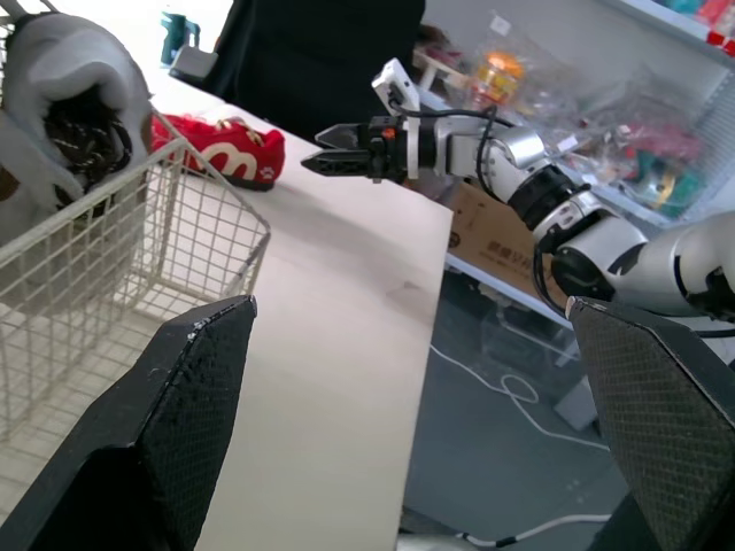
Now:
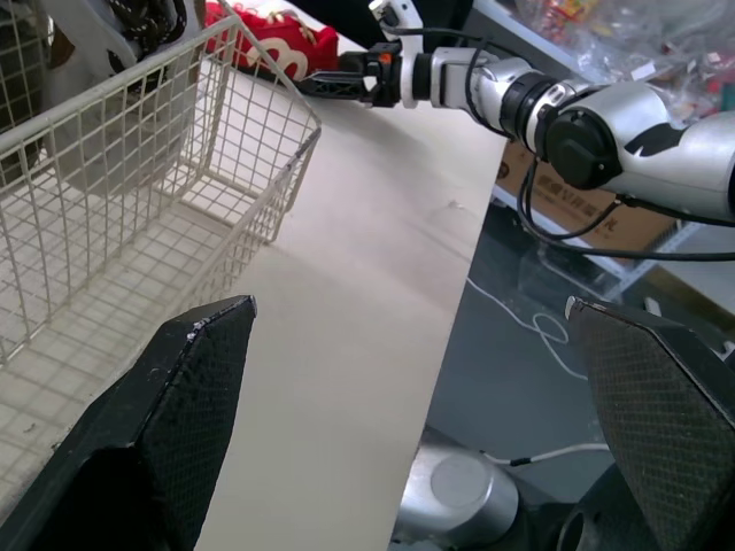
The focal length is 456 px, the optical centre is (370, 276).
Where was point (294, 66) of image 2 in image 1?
[244, 166]
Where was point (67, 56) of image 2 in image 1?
[11, 192]
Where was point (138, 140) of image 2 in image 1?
[85, 265]
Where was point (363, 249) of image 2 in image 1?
[323, 342]
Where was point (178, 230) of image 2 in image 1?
[129, 343]
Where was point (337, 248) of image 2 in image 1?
[296, 344]
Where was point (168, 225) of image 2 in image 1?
[118, 340]
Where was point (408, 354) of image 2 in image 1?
[377, 448]
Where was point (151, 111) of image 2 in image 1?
[98, 236]
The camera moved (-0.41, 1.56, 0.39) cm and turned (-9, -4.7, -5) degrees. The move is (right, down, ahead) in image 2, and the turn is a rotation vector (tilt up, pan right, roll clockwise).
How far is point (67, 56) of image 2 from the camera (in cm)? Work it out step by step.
Match in image 1: (11, 192)
Lens distortion: small
Corrected for the turn = (11, 192) rotated by (9, 4.7, 5) degrees = (65, 93)
Shift in y = 93 - 56 = 37 px
Pixels from centre = 93 - 276 = -183 px
Depth = (focal length * move down - pixels from centre * move ahead) / shift = (456 * 1.56 - (-183) * 0.39) / 37 = (711.36 - (-71.37)) / 37 = 782.73 / 37 = 21.2 cm
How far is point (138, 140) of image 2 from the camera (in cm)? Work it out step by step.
Match in image 1: (85, 265)
Lens distortion: small
Corrected for the turn = (85, 265) rotated by (9, 4.7, 5) degrees = (135, 172)
Shift in y = 172 - 140 = 32 px
Pixels from centre = 172 - 276 = -104 px
Depth = (focal length * move down - pixels from centre * move ahead) / shift = (456 * 1.56 - (-104) * 0.39) / 32 = (711.36 - (-40.56)) / 32 = 751.92 / 32 = 23.5 cm
